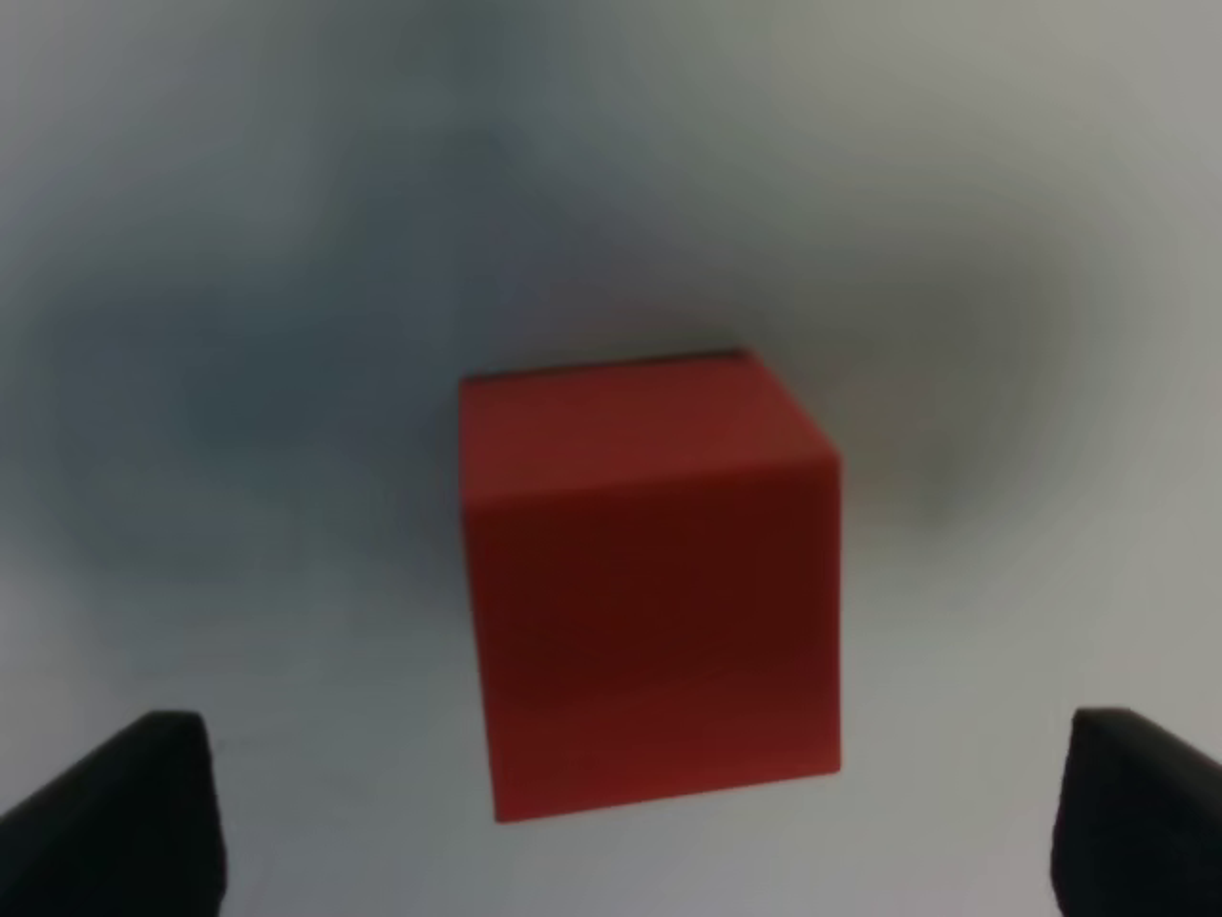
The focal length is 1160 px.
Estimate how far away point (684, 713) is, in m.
0.12
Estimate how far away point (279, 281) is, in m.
0.13
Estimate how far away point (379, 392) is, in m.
0.14
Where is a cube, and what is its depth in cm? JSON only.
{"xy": [646, 583], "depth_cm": 11.6}
